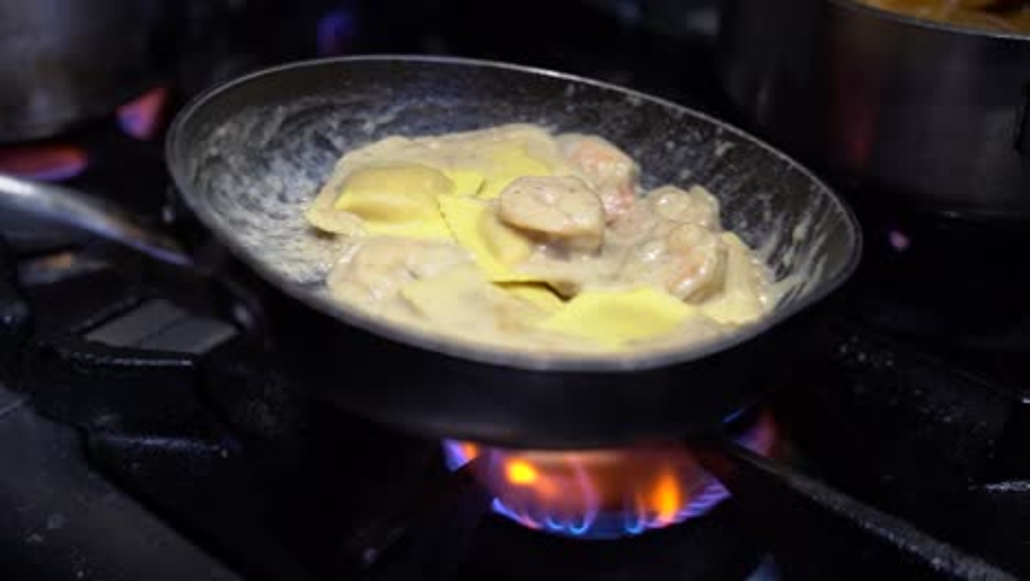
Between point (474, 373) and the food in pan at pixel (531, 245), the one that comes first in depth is point (474, 373).
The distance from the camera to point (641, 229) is 68.5 centimetres.
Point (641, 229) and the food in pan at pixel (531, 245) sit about 5.1 centimetres from each other.
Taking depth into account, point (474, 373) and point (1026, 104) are 27.3 centimetres apart.
